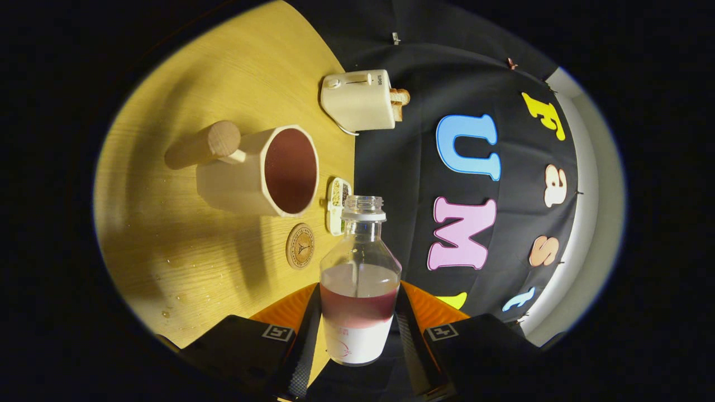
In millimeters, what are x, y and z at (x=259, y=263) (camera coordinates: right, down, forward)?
(-127, 78, 190)

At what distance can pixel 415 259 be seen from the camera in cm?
73.0

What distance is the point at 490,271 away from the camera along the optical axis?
0.67 meters

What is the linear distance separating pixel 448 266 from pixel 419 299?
28.45 inches

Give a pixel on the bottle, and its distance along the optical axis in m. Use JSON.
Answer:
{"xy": [360, 279], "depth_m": 0.104}

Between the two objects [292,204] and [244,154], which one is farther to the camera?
[292,204]

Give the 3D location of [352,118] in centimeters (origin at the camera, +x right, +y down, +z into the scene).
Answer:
(-2.7, -25.8, 40.6)

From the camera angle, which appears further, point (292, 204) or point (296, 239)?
point (296, 239)

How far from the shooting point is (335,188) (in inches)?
14.46

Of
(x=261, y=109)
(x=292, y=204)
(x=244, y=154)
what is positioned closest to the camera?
(x=244, y=154)

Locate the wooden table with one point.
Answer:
(184, 251)

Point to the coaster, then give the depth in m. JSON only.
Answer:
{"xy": [300, 246], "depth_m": 0.274}

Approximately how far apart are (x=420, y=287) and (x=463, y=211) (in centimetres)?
43.6

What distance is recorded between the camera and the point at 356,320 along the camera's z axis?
10.1 cm

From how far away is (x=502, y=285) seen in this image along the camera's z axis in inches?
26.27

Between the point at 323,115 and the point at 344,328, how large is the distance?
464 millimetres

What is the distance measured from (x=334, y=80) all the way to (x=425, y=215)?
0.61 m

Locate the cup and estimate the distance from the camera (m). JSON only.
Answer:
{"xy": [262, 173], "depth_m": 0.089}

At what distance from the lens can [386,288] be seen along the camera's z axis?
0.11 meters

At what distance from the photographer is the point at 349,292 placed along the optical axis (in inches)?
4.00

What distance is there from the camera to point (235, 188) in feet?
0.32

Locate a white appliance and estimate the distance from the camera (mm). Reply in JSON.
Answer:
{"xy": [357, 100], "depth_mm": 326}
